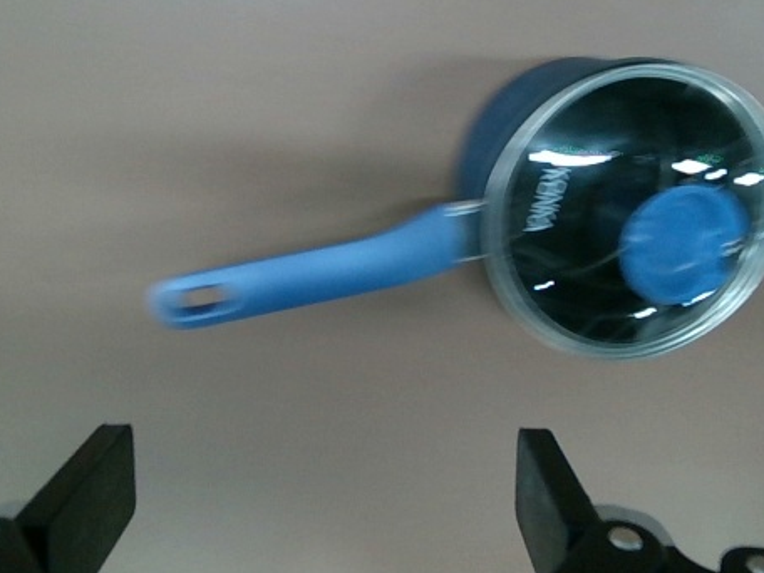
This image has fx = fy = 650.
> Does aligning the hand with the blue knob involve moving right? Answer yes or no.
Yes.
> what sideways move puts the gripper in line with the lid? [millimeters]
Right by 150 mm.
> Along the line the hand is pointing, how far ahead of the fingertips does the lid lie? [millimeters]
Around 179 mm.
> How far in front of the end effector tip, along its axis, is the blue knob? [millimeters]
Around 160 mm.
> How far is the lid displaced vertically from the end effector's aim, in the end effector frame? [millimeters]
Up by 48 mm.
